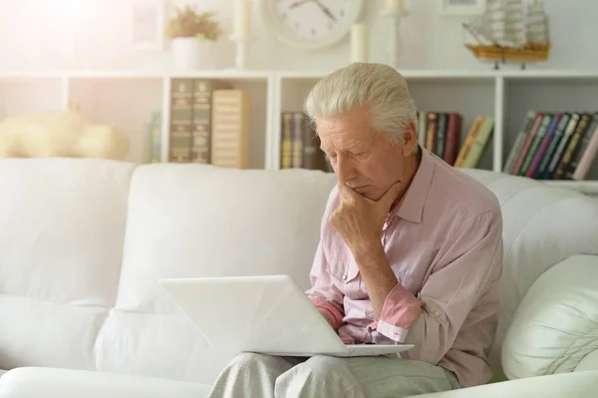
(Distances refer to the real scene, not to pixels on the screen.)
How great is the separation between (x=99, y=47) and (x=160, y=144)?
0.53m

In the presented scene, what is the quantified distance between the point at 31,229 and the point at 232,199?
24.4 inches

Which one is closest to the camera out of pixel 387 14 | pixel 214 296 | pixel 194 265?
pixel 214 296

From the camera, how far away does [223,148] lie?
118 inches

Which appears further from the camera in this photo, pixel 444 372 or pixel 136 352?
pixel 136 352

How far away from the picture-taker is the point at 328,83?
1.72 meters

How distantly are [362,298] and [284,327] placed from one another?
1.21 feet

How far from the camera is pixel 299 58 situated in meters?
3.16

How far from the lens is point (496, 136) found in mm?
2775

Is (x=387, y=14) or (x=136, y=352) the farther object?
(x=387, y=14)

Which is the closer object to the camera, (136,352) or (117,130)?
(136,352)

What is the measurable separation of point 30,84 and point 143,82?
1.62 ft

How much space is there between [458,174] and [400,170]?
0.14 metres

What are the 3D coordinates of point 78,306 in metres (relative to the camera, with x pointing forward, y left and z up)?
(2.37, 0.61, -0.30)

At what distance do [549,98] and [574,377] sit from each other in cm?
176

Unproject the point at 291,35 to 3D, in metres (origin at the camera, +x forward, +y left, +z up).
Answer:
(3.10, 0.03, 0.59)

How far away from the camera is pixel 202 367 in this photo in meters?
2.18

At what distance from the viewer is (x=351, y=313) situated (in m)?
1.85

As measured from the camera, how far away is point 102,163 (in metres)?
2.53

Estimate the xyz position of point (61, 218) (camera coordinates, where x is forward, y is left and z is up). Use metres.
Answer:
(2.44, 0.68, -0.06)

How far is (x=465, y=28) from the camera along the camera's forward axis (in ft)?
9.44

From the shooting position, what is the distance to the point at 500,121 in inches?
109

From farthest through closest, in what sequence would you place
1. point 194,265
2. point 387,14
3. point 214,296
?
point 387,14
point 194,265
point 214,296
